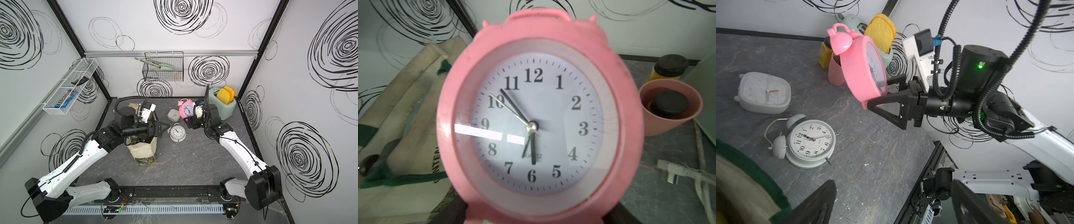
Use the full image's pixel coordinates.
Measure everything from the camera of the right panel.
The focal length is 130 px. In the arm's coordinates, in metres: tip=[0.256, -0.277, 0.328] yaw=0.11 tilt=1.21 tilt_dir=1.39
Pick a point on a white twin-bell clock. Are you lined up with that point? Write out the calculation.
White twin-bell clock: at (810, 141)
Where the gripper would land if lowered straight down: (814, 205)
Offset right in the image ≈ -0.057 m
Offset up in the image ≈ 0.122 m
Image right, in the arm's axes = (cos(yaw), sin(yaw)) = (cos(0.11), sin(0.11)) = (0.994, 0.110)
Image up, in the arm's axes = (-sin(yaw), cos(yaw)) = (-0.110, 0.994)
Move = offset right · image right + offset up · image up = -0.057 · (0.994, 0.110) + 0.122 · (-0.110, 0.994) = (-0.070, 0.115) m
Target = tip + move = (0.256, -0.277) + (-0.070, 0.115) = (0.186, -0.162) m
Length of the move = √((-0.070)² + 0.115²) = 0.135 m
Lined up (within 0.02 m)? 0.135 ≥ 0.02, so no
